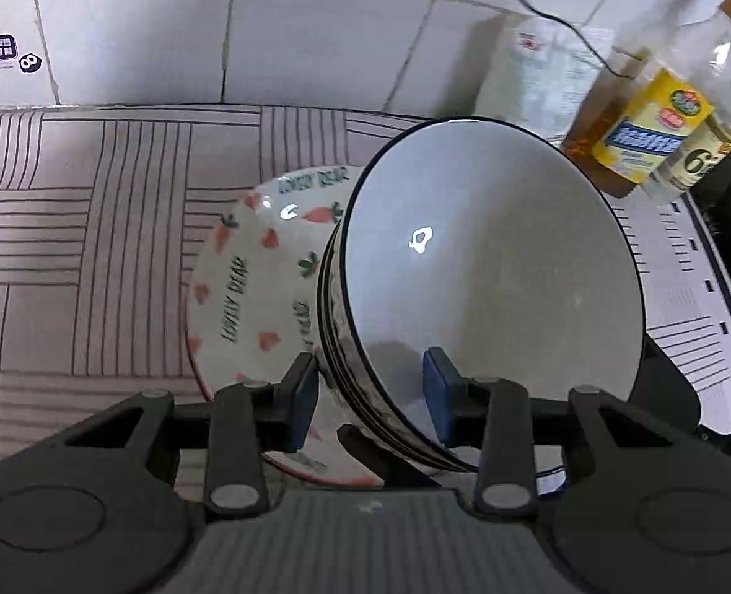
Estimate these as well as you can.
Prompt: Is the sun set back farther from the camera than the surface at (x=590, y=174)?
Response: The camera can't see the sun from here.

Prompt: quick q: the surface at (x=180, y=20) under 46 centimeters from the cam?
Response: yes

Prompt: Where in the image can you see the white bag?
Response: (x=542, y=77)

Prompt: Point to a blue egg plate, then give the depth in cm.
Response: This image doesn't seem to have a blue egg plate in it.

